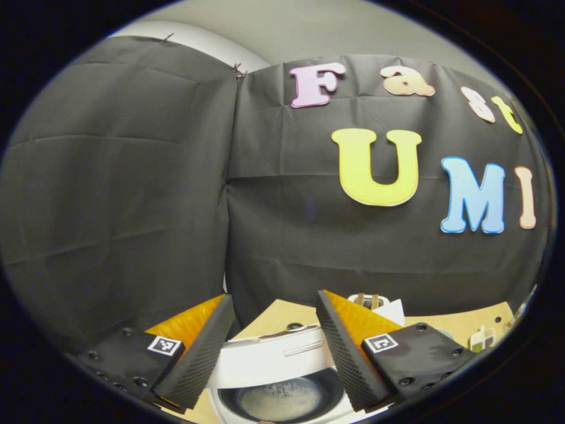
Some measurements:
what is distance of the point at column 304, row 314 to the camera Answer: Looks like 26.3 in.
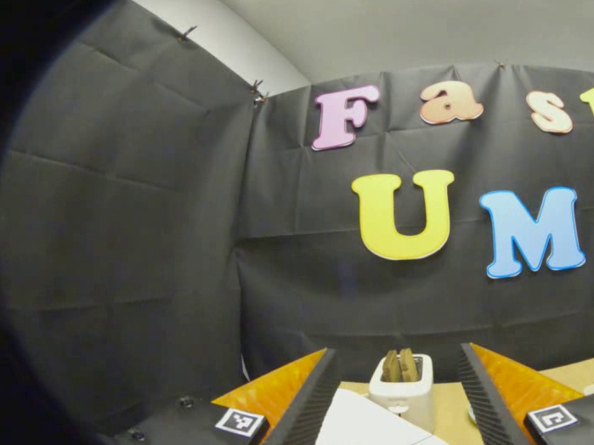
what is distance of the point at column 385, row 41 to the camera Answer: Looks like 76.2 in.
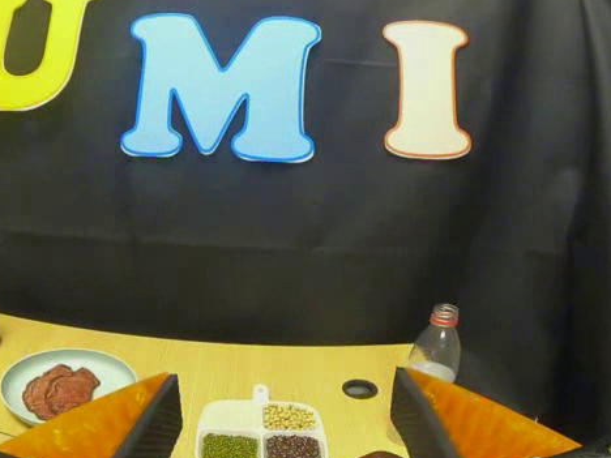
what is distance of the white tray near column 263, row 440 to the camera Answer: Looks like 17.2 in.
